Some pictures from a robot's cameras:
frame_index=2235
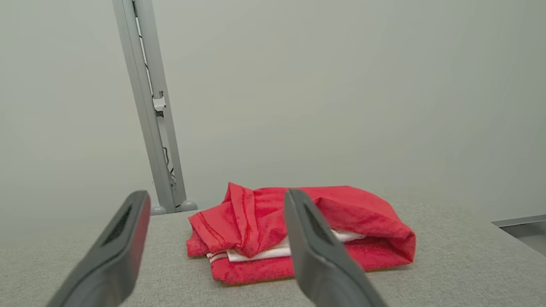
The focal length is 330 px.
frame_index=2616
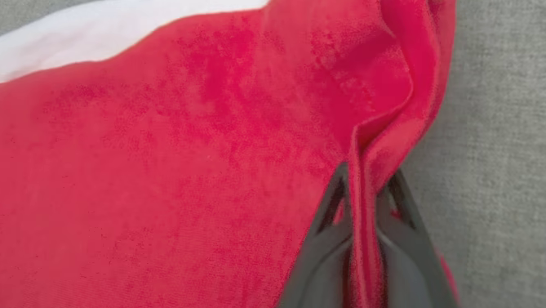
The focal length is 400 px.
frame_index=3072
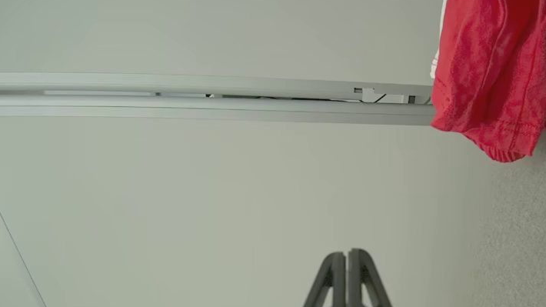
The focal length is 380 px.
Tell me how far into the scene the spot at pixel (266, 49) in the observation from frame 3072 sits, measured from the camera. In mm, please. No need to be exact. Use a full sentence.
The spot at pixel (266, 49) in the observation from frame 3072 appears at a camera distance of 665 mm.
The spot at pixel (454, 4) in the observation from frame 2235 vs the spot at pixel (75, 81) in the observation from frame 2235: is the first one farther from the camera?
yes
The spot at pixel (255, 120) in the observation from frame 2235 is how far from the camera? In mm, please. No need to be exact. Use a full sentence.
The range from the camera to the spot at pixel (255, 120) in the observation from frame 2235 is 718 mm.
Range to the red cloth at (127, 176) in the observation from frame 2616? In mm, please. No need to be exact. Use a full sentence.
The estimated depth of the red cloth at (127, 176) in the observation from frame 2616 from the camera is 154 mm.
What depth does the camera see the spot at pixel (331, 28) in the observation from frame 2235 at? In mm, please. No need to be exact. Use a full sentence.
The depth at the spot at pixel (331, 28) in the observation from frame 2235 is 682 mm.
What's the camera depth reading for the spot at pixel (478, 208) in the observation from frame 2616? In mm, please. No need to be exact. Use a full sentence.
The camera sees the spot at pixel (478, 208) in the observation from frame 2616 at a depth of 102 mm.
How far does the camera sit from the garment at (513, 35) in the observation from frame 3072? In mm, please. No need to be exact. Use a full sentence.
The garment at (513, 35) in the observation from frame 3072 sits 189 mm from the camera.
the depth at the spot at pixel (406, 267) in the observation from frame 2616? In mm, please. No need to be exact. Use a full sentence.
The estimated depth of the spot at pixel (406, 267) in the observation from frame 2616 from the camera is 67 mm.
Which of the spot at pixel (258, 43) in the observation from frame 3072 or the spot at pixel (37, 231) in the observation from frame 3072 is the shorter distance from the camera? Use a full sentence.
From the camera's viewpoint, the closer of the spot at pixel (258, 43) in the observation from frame 3072 and the spot at pixel (37, 231) in the observation from frame 3072 is the spot at pixel (258, 43) in the observation from frame 3072.
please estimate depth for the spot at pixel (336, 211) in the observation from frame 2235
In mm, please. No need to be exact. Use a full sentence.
Seen from the camera, the spot at pixel (336, 211) in the observation from frame 2235 lies at a depth of 332 mm.
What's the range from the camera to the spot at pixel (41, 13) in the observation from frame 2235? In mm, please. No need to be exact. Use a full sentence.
In camera coordinates, the spot at pixel (41, 13) in the observation from frame 2235 has a depth of 543 mm.
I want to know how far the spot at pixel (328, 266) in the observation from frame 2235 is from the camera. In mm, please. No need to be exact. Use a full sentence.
The spot at pixel (328, 266) in the observation from frame 2235 appears at a camera distance of 83 mm.
